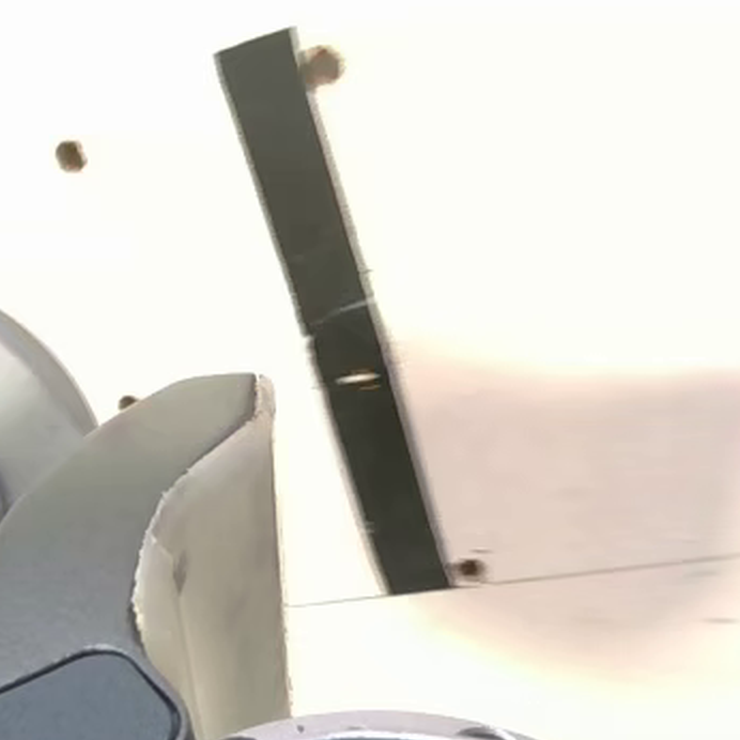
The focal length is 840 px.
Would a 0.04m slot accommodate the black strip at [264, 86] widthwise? Yes.
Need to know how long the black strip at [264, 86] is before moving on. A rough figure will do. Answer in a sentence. I'd say 0.15m.
